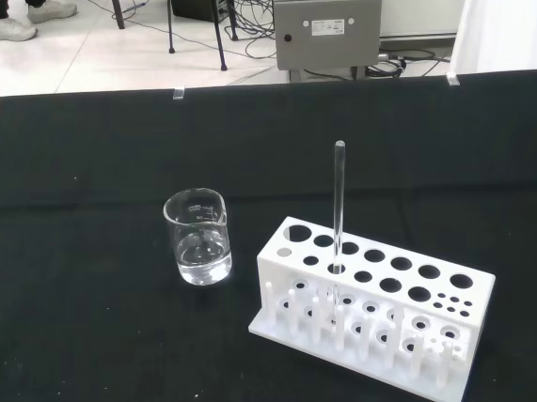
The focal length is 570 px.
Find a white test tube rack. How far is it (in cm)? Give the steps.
Pixel: (404, 325)
Edges: (260, 280), (477, 342)
Apparent size = √((477 - 260)² + (342 - 280)²) = 226 px
Real size ≈ 22.7 cm
Distance from the camera = focal length × real size / apparent size = 570 × 22.7 / 226 = 57.3 cm
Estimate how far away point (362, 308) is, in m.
0.62
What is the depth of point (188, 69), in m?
2.78
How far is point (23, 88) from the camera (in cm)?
267.6
